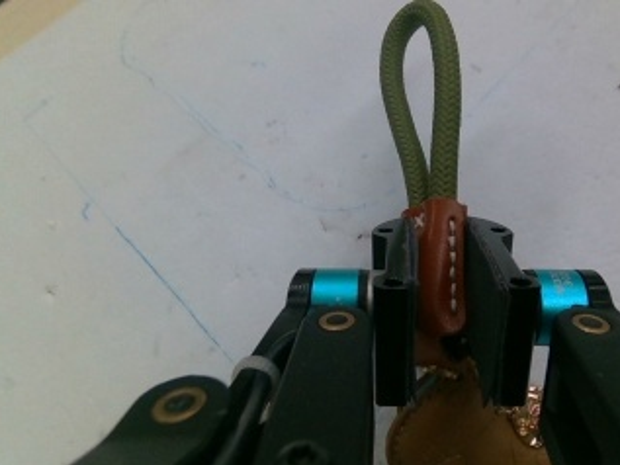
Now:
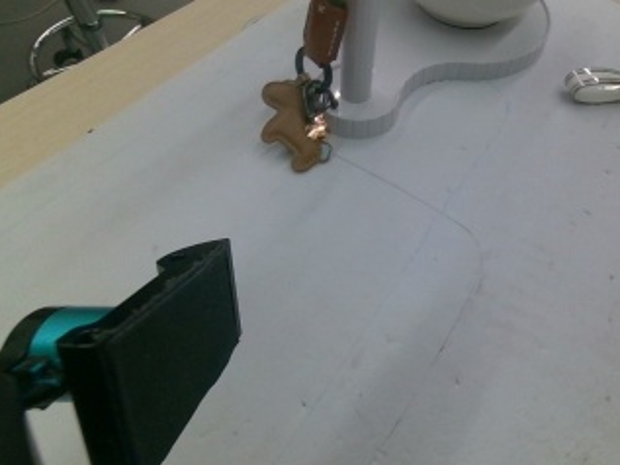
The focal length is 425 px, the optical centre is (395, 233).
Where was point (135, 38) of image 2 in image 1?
out of view
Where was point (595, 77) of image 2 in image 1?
out of view
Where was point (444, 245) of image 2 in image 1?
out of view
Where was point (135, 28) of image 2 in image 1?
out of view
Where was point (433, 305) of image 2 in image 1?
out of view
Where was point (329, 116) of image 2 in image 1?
out of view
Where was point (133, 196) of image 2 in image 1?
out of view
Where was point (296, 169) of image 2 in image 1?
out of view
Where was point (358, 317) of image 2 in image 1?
out of view
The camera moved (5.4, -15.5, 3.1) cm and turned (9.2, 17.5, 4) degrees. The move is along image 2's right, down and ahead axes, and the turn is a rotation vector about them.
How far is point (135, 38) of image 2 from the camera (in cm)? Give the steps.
Match in image 1: out of view, so can't triangulate
Estimated depth ≈ 32.9 cm
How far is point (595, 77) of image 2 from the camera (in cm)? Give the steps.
Match in image 1: out of view, so can't triangulate
Estimated depth ≈ 30.5 cm
